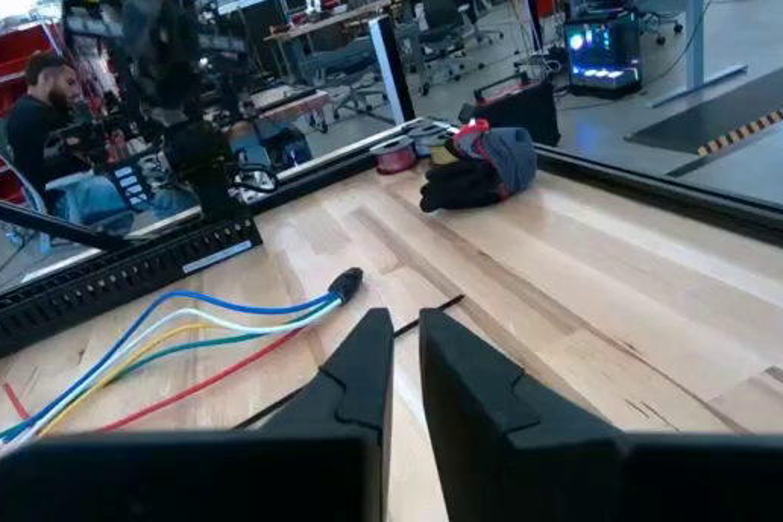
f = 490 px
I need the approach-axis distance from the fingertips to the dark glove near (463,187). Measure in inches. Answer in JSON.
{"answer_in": 16.0}
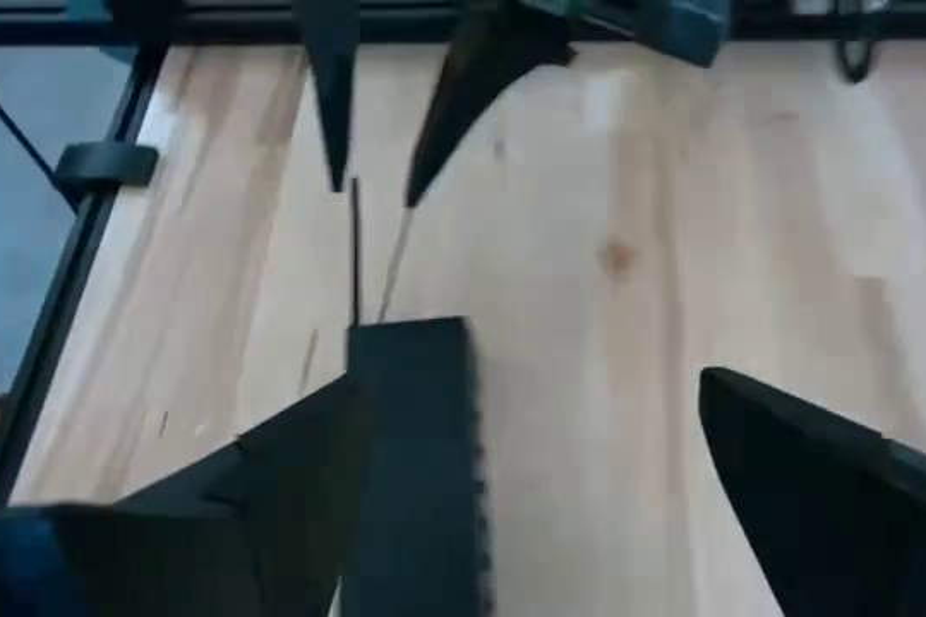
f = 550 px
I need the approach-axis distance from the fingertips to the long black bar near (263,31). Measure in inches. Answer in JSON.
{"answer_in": 12.6}
